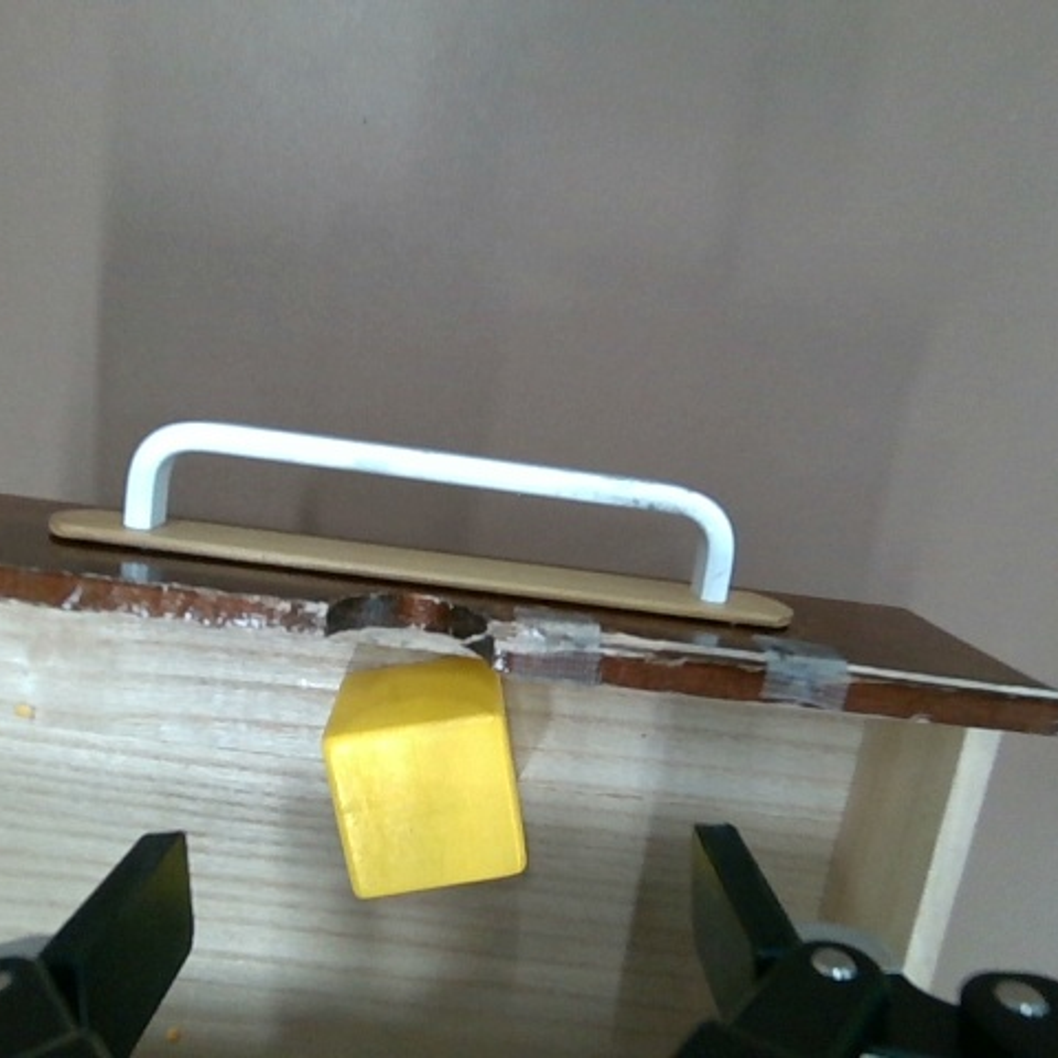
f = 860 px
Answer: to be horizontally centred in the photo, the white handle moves right.
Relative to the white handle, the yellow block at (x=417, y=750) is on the right in the image.
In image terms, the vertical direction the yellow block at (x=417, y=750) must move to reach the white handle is up.
